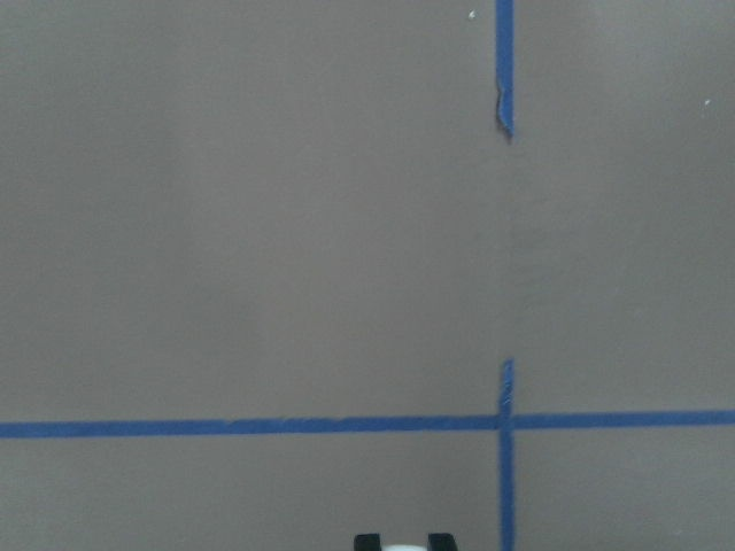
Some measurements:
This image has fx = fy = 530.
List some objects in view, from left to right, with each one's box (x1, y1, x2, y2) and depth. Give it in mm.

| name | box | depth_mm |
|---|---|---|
| blue tape strip | [0, 416, 497, 439] | 330 |
| blue tape strip | [496, 0, 514, 137] | 317 |
| blue tape strip | [498, 359, 514, 551] | 335 |
| blue tape strip | [513, 410, 735, 430] | 336 |

